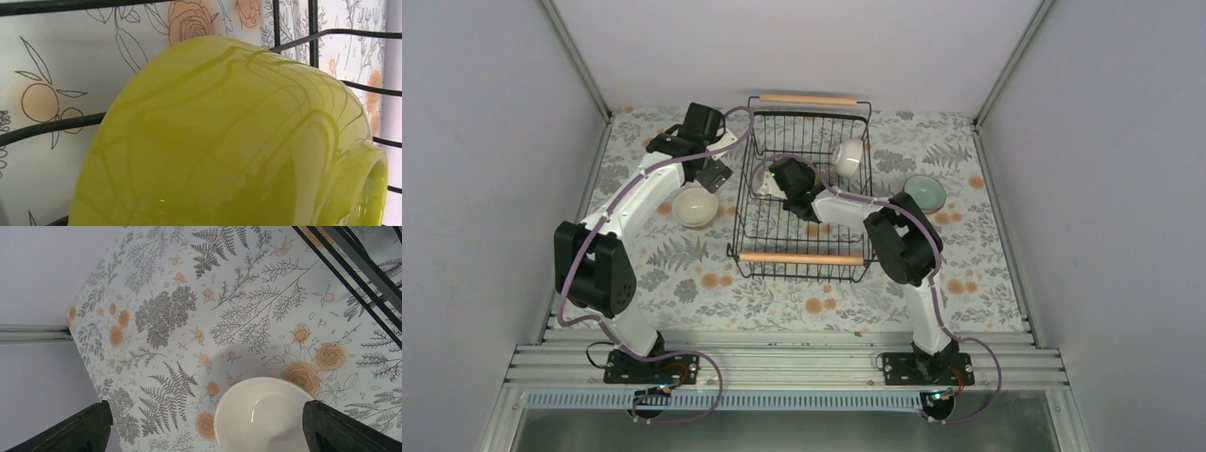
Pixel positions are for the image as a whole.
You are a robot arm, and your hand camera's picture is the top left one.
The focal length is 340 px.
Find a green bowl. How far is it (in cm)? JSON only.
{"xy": [218, 191], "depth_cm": 7.0}
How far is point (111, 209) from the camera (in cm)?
7.2
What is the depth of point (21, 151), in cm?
9.8
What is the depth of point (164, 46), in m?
0.13
